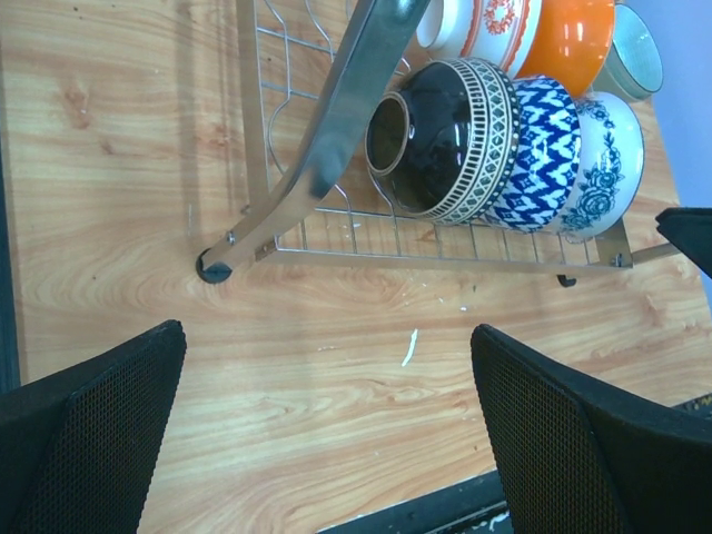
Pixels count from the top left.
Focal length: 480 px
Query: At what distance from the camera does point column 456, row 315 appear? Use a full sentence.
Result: Looking through the camera, point column 456, row 315 is about 422 millimetres away.
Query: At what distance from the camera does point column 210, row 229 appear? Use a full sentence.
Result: Looking through the camera, point column 210, row 229 is about 316 millimetres away.
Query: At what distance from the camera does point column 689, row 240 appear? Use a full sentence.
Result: Looking through the camera, point column 689, row 240 is about 316 millimetres away.
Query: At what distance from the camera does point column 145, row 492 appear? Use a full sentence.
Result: Looking through the camera, point column 145, row 492 is about 115 millimetres away.
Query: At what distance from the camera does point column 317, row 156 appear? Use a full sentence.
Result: Looking through the camera, point column 317, row 156 is about 184 millimetres away.
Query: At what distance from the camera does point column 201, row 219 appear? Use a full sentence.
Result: Looking through the camera, point column 201, row 219 is about 314 millimetres away.
